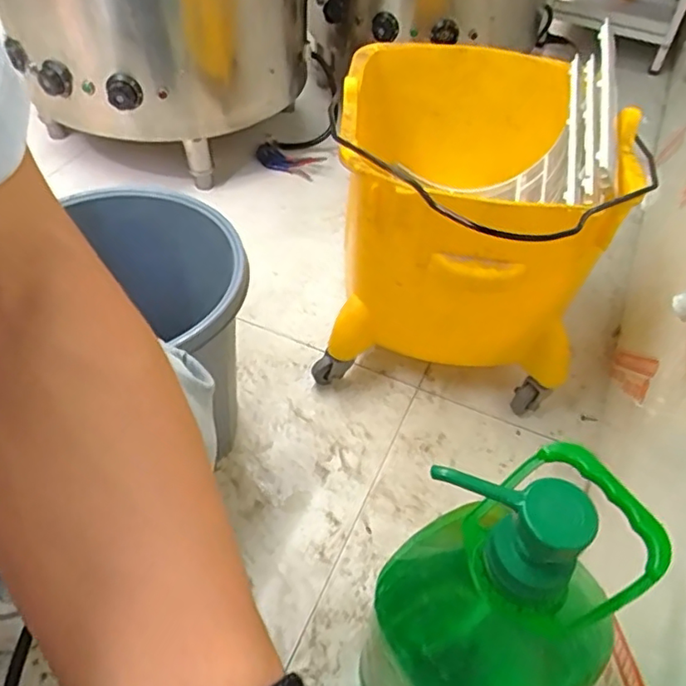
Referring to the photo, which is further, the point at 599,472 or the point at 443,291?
the point at 443,291

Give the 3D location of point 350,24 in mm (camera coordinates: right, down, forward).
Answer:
(17, -687, 1288)

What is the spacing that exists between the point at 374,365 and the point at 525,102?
0.455m

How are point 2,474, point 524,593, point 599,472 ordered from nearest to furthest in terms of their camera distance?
point 2,474 < point 524,593 < point 599,472

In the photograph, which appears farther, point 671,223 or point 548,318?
point 671,223

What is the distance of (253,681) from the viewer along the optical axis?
192 mm

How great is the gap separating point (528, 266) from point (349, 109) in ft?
0.919

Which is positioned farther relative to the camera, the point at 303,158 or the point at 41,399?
the point at 303,158

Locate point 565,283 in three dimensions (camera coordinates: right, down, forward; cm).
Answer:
(23.4, -6.3, 63.0)

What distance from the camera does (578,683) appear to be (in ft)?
1.313

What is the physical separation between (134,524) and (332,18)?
133.2 cm

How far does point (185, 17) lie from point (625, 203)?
81.3 cm

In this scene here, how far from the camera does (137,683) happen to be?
18.1cm

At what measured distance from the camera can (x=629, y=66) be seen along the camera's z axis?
1.702 meters

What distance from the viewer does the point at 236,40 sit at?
105.3 cm

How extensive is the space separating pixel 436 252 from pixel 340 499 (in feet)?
1.091

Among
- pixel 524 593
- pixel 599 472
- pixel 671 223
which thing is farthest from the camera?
pixel 671 223

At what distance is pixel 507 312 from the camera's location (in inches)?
26.16

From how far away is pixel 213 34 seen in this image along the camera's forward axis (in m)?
1.042

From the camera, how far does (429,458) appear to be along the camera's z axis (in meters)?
0.782

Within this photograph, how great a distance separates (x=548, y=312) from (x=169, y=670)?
57.9cm

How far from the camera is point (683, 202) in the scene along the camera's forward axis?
84.9cm

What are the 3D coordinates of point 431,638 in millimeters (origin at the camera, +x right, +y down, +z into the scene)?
(57, 191, 386)
